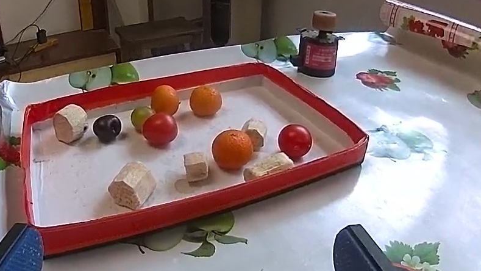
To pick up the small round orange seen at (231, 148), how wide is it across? approximately 0.036 m
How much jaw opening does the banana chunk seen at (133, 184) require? approximately 0.038 m
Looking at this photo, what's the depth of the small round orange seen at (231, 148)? approximately 0.319 m
